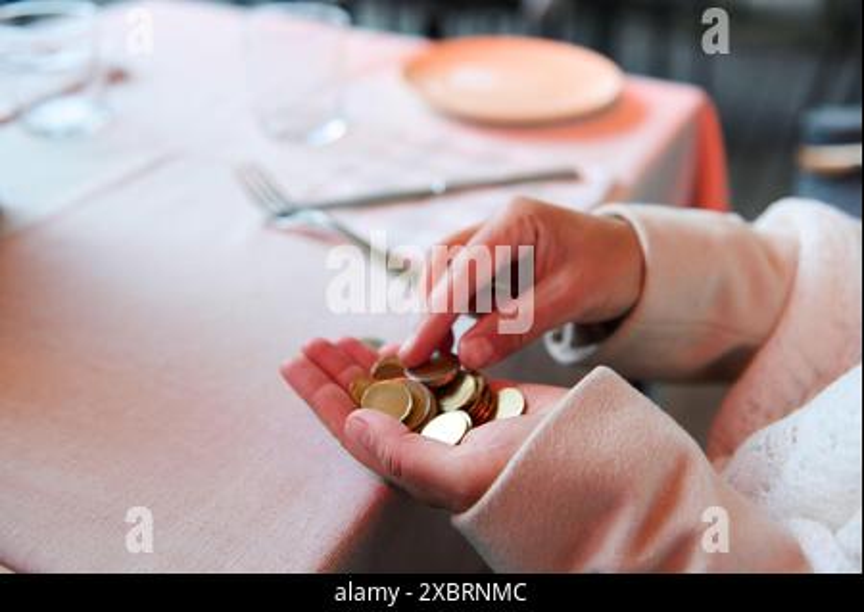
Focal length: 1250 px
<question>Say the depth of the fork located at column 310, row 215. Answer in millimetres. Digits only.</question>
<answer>766</answer>
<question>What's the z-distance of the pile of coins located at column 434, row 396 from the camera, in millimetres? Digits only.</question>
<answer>624</answer>
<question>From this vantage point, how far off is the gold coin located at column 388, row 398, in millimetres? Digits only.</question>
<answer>614</answer>
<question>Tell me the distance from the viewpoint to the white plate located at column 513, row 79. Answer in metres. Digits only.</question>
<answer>0.970</answer>
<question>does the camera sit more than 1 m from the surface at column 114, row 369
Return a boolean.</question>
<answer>false</answer>
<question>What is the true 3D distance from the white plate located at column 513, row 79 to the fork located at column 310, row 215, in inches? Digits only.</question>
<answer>10.8</answer>
